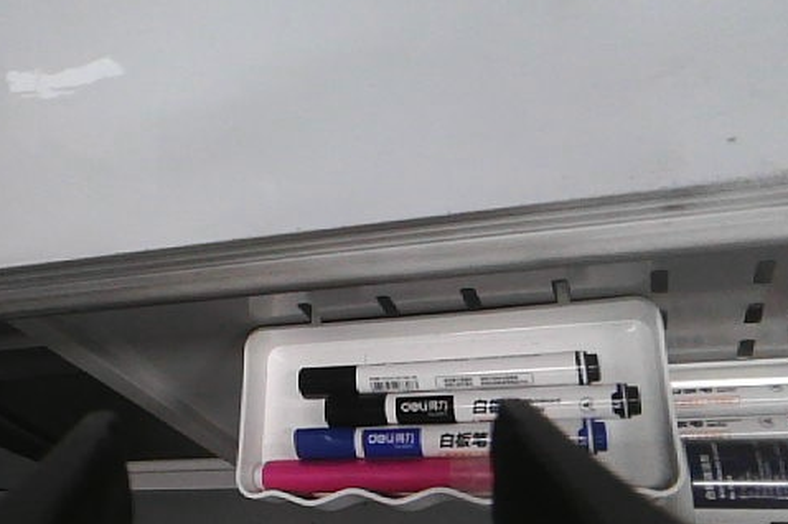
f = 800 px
L/R offset to the marker @ (556, 369)	right: 117 millimeters
depth of the marker @ (556, 369)	369 millimeters
